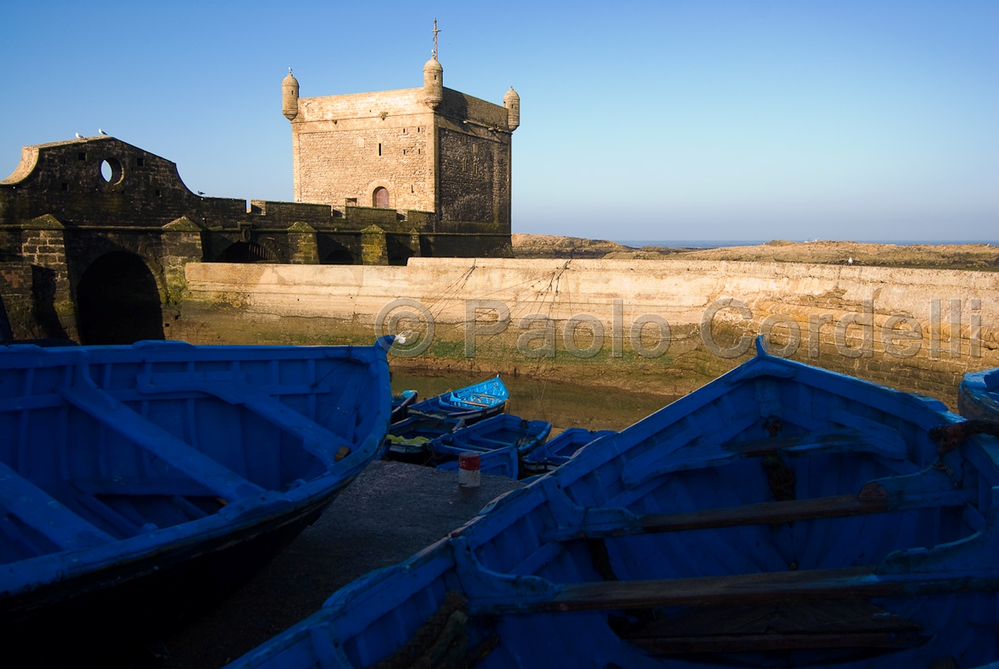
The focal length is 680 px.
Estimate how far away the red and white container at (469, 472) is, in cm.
652.0
